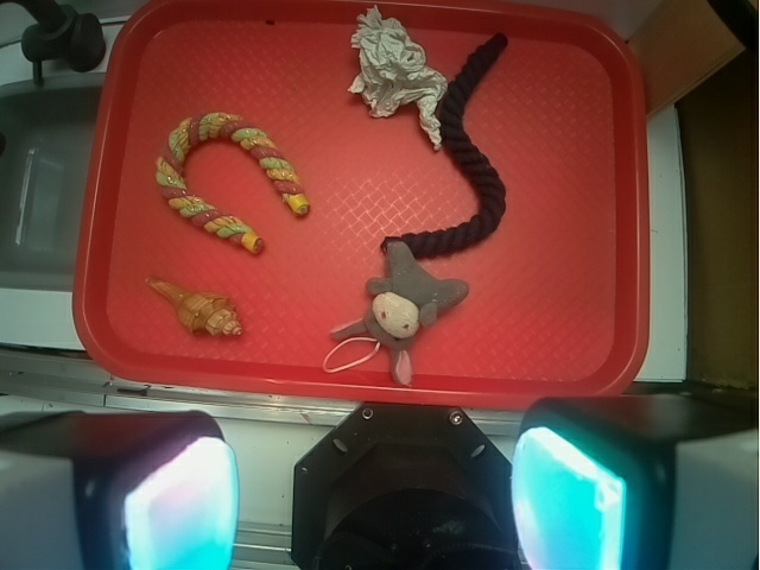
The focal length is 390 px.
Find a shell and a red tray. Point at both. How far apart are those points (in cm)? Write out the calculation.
Shell: at (198, 310), depth: about 25.0 cm
Red tray: at (570, 238), depth: about 27.8 cm
Offset in the image plane: about 26.1 cm
Depth offset = 27.8 - 25.0 = 2.8 cm
Distance = sqrt(offset in the image plane^2 + depth offset^2) = sqrt(26.1^2 + 2.8^2) = 26.2 cm
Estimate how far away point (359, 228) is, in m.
0.280
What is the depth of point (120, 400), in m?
0.270
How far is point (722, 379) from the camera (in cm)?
24.9
